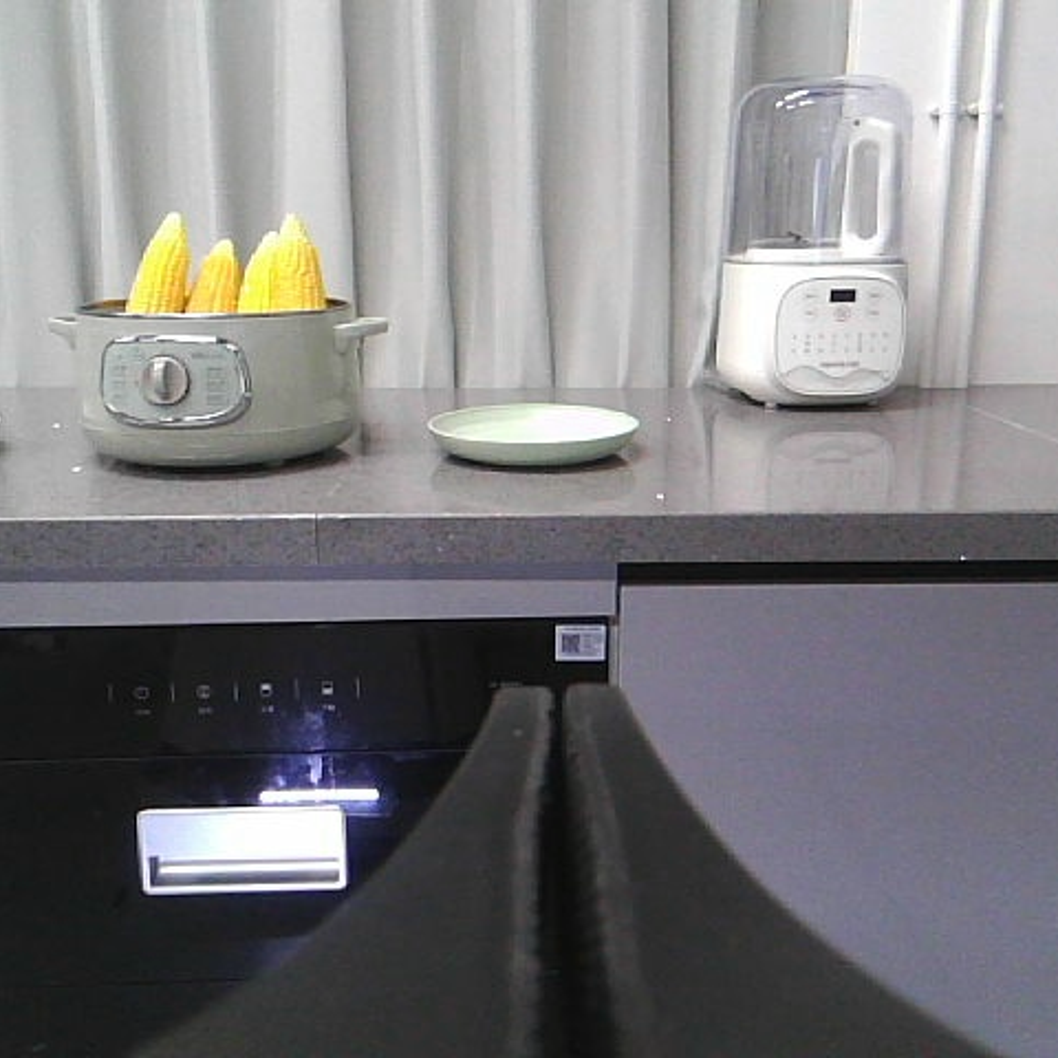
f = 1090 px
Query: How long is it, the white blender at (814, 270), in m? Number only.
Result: 0.356
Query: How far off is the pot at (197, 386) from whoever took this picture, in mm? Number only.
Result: 878
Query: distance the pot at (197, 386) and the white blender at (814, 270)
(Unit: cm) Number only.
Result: 67.7
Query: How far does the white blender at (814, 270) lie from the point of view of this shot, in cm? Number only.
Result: 120.6
